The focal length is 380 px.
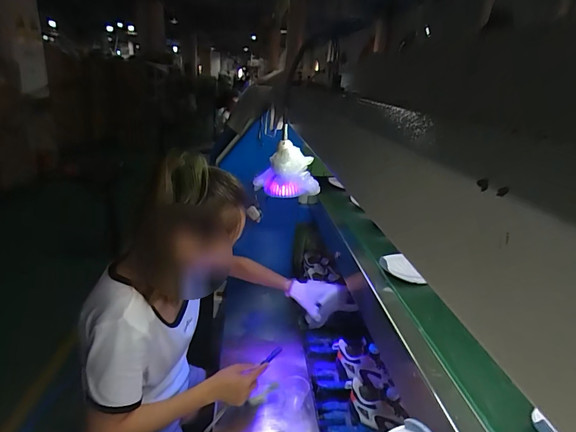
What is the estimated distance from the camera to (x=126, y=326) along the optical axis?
0.693m

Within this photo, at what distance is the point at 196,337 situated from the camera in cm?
136.5

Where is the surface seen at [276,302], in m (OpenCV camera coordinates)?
(-0.044, 0.325, 1.404)

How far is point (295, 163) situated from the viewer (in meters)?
0.804

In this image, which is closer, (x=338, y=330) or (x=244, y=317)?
(x=338, y=330)

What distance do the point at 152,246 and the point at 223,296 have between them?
708 millimetres

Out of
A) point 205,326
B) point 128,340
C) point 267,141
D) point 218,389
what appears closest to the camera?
point 128,340

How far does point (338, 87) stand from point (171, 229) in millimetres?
415

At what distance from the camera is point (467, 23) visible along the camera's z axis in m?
0.890

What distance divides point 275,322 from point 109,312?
84.7 cm

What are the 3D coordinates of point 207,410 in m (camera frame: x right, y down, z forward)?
(-0.222, 0.535, 1.035)

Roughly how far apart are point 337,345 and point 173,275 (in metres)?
0.544

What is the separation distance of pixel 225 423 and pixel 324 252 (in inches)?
28.02

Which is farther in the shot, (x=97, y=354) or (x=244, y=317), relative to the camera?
(x=244, y=317)

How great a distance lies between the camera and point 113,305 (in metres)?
0.708

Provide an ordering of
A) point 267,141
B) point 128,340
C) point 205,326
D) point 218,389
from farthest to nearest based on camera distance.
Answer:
point 205,326 > point 267,141 > point 218,389 > point 128,340

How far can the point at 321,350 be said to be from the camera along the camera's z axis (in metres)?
1.129

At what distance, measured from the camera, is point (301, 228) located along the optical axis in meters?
1.407

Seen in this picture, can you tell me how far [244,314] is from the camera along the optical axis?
4.778 feet

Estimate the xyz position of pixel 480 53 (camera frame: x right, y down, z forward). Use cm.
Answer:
(47.2, -39.8, 91.7)

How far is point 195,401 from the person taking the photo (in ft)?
2.585

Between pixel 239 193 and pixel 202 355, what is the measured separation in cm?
83.1
